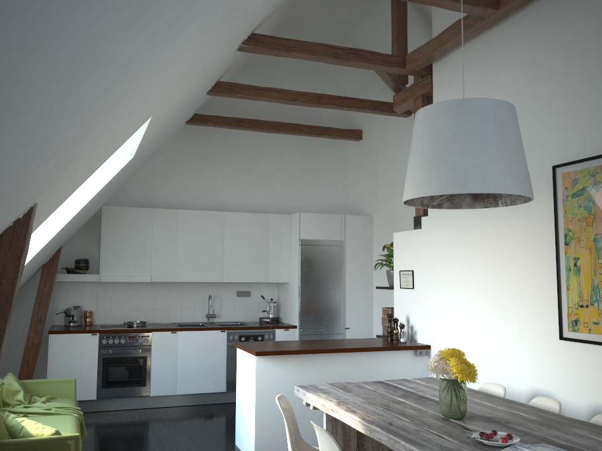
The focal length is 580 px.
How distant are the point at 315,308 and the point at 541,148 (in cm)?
398

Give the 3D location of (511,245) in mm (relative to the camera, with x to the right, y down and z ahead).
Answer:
(1591, 154, 4436)

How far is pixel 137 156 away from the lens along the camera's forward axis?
5437 mm

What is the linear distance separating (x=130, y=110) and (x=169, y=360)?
14.9ft

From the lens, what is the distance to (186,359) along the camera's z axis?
22.6 ft

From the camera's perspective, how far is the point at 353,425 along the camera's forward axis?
3.16 meters

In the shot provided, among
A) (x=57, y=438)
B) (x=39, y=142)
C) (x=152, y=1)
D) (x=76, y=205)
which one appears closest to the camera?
(x=152, y=1)

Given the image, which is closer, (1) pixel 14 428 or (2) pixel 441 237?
(1) pixel 14 428

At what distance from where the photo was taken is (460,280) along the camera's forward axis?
5.01m

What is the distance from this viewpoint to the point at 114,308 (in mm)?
7339

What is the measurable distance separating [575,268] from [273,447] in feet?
8.99

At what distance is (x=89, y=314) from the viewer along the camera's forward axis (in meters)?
7.08

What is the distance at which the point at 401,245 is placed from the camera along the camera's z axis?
595 centimetres

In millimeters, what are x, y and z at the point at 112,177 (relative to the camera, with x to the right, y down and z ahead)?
(-1658, -421, 5083)

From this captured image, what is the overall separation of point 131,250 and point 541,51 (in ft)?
16.3

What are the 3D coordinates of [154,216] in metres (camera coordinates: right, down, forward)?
(-1.80, -0.11, 7.16)

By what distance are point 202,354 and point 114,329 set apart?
1.07 m

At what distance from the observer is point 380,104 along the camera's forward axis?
692 centimetres

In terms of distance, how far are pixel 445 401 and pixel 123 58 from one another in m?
2.35

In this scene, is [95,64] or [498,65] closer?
[95,64]

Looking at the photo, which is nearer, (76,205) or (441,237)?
(76,205)

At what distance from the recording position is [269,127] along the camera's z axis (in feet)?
25.6

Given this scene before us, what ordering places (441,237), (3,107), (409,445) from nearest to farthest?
(3,107) < (409,445) < (441,237)
